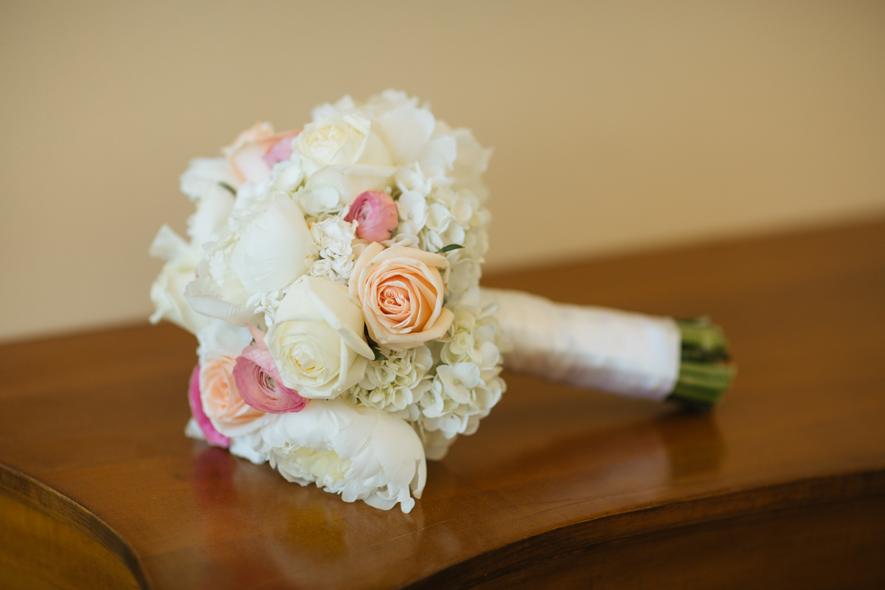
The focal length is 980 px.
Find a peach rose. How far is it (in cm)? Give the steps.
Location: (400, 295)
Endpoints: (372, 243), (425, 341)
Apparent size = sqrt((425 - 372)**2 + (341 - 243)**2) = 111 px
True size ~ 5.7 cm
Distance from the camera = focal length * true size / apparent size = 980 * 5.7 / 111 = 50.3 cm
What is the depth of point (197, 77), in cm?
77.7
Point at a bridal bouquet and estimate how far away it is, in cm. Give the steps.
Location: (376, 302)
Endpoints: (155, 245), (721, 391)
Apparent size = sqrt((721 - 155)**2 + (391 - 245)**2) = 585 px
True size ~ 31.7 cm
Distance from the camera = focal length * true size / apparent size = 980 * 31.7 / 585 = 53.1 cm
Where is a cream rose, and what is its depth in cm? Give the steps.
Location: (318, 338)
Endpoints: (310, 276), (327, 398)
Apparent size = sqrt((327 - 310)**2 + (398 - 276)**2) = 123 px
True size ~ 6.1 cm
Distance from the camera = focal length * true size / apparent size = 980 * 6.1 / 123 = 48.6 cm
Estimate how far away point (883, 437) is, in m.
0.637
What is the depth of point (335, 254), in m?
0.516
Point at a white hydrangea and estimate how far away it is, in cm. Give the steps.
Location: (464, 373)
Endpoints: (439, 446), (478, 288)
Apparent size = sqrt((478 - 439)**2 + (446 - 288)**2) = 163 px
True size ~ 8.8 cm
Distance from the camera = focal length * true size / apparent size = 980 * 8.8 / 163 = 52.9 cm
